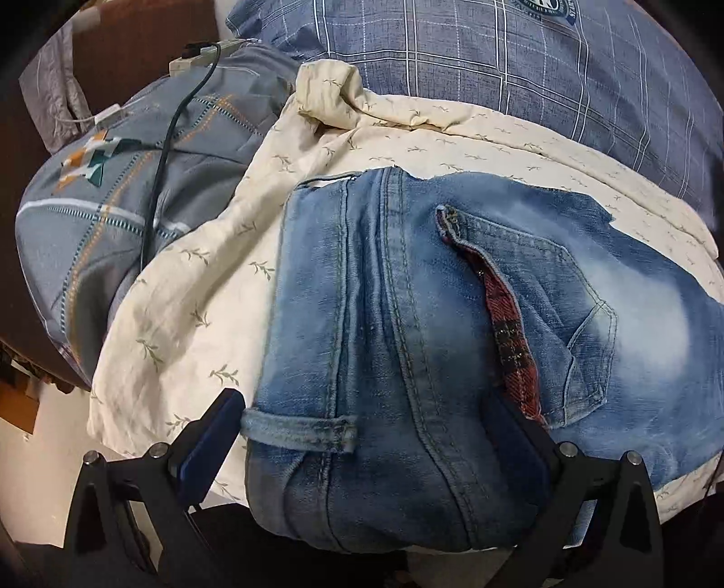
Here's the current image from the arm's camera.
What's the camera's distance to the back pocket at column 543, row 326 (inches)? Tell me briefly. In camera coordinates, the back pocket at column 543, row 326 has a depth of 4.5 in.
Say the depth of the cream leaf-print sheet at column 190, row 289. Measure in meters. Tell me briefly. From the lens, the cream leaf-print sheet at column 190, row 289 is about 0.158 m away.
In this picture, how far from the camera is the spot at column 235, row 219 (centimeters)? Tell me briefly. The distance from the camera to the spot at column 235, row 219 is 18.4 cm.
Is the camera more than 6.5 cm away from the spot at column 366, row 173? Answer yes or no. Yes.
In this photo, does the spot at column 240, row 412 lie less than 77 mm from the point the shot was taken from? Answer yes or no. No.
